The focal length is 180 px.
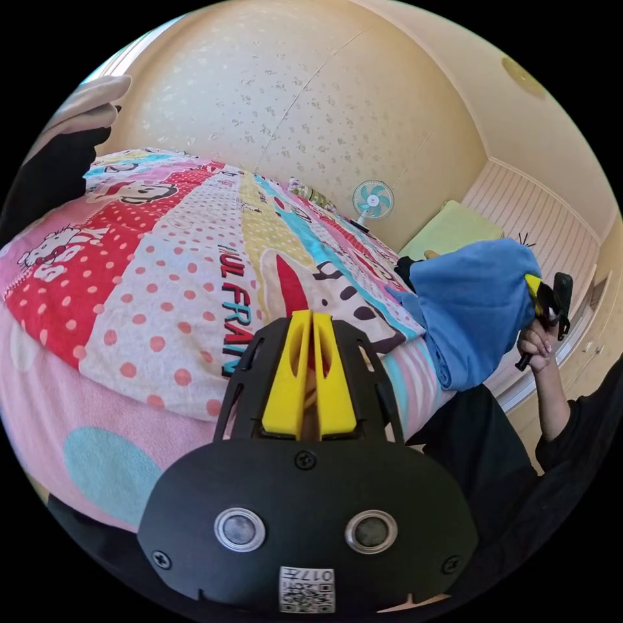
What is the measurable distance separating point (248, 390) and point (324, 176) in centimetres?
184.2

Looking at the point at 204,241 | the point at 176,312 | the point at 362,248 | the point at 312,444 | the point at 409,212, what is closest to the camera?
the point at 312,444

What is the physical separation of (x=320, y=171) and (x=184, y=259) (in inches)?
67.96

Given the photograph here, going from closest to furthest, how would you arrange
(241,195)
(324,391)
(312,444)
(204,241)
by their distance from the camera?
1. (312,444)
2. (324,391)
3. (204,241)
4. (241,195)

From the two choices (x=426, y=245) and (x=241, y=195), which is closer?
(x=241, y=195)

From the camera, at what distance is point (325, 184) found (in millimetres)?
1427

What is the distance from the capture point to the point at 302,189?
1.263 meters

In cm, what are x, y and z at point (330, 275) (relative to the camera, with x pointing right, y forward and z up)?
(2.5, 28.3, 6.7)

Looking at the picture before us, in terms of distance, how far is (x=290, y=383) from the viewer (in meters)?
0.076

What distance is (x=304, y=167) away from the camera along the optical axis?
1265 millimetres

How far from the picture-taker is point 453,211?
1.688 meters

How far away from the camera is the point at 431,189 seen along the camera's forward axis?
1.642 metres

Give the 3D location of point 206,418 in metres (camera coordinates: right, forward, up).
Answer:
(-0.058, 0.080, -0.054)

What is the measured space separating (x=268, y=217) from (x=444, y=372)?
1.594 feet

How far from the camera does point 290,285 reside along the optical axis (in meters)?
0.209

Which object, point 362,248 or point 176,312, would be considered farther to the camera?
point 362,248

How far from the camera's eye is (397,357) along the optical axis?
205 mm

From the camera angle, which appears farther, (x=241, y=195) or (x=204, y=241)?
(x=241, y=195)

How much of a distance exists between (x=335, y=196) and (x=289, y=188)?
0.511 meters

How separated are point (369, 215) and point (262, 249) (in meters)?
1.655

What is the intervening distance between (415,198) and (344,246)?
1.918 meters

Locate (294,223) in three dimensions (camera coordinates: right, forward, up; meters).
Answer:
(-0.057, 0.468, 0.263)

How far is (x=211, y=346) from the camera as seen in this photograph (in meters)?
0.103
